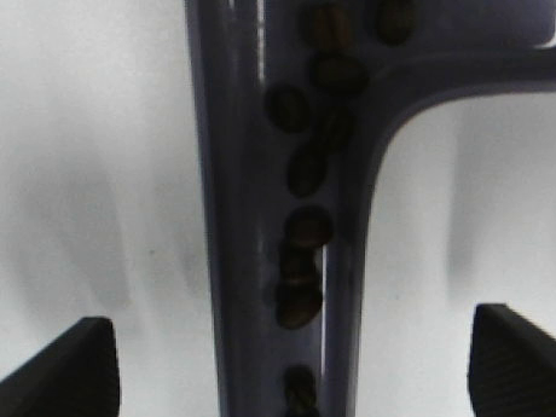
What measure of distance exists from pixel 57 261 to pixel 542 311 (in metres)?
0.112

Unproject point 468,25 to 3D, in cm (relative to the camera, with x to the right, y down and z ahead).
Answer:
(3.7, -3.5, 11.4)

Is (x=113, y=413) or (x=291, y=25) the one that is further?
(x=291, y=25)

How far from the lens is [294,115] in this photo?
0.115 metres

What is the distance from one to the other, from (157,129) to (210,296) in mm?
41

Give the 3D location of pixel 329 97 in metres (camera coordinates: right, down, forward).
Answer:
(0.010, -0.022, 0.116)

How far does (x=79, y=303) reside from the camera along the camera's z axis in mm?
136

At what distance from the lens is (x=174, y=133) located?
119mm

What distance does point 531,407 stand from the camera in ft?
0.264

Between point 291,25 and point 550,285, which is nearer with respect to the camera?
point 291,25

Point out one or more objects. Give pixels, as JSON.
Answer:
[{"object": "handle channel", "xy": [248, 235]}]

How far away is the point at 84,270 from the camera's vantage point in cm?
13.2

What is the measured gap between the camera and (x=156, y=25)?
4.35 inches

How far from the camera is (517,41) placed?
116 millimetres

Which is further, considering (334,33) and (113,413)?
(334,33)

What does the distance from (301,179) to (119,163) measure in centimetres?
3.7

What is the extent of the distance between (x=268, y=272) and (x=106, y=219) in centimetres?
3.6

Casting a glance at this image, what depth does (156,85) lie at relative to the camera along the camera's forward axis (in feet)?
0.378
